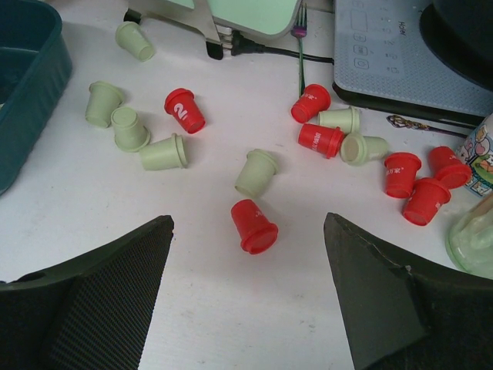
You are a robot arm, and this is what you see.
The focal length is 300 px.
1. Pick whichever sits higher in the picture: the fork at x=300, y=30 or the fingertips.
The fork at x=300, y=30 is higher in the picture.
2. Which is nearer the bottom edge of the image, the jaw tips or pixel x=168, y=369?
Pixel x=168, y=369 is nearer the bottom of the image than the jaw tips.
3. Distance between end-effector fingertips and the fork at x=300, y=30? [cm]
Distance is 39.5 centimeters.
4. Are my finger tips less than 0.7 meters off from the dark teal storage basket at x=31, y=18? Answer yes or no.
Yes
